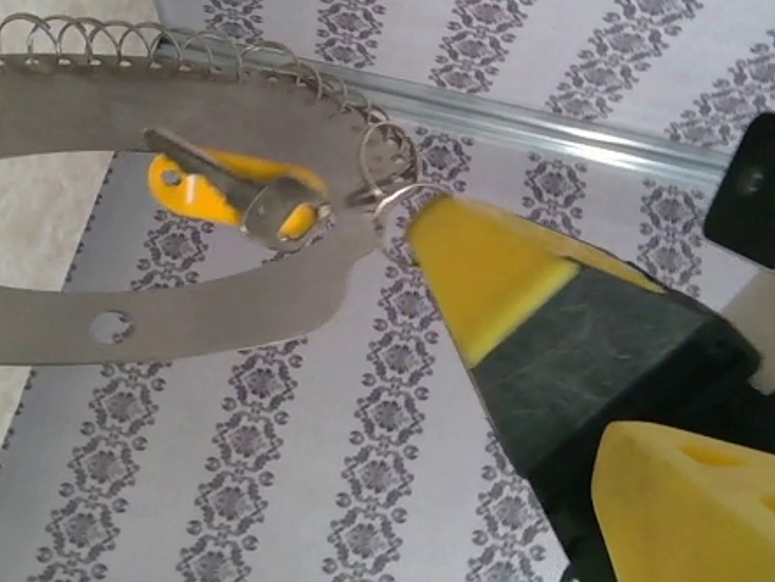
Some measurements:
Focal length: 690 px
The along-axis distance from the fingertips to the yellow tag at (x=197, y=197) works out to 10.3 centimeters.
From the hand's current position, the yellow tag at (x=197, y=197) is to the left.
